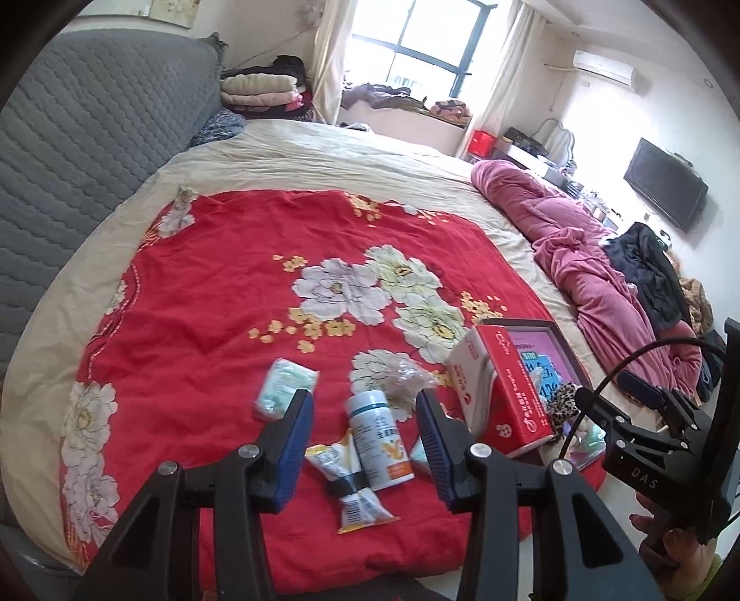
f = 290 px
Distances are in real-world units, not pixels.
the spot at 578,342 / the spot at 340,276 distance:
24 inches.
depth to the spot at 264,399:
11 inches.
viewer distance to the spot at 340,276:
20 inches.
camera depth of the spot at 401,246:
24 inches.
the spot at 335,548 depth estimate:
8 inches.
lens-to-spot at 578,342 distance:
23 inches.
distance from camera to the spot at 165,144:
28 inches.
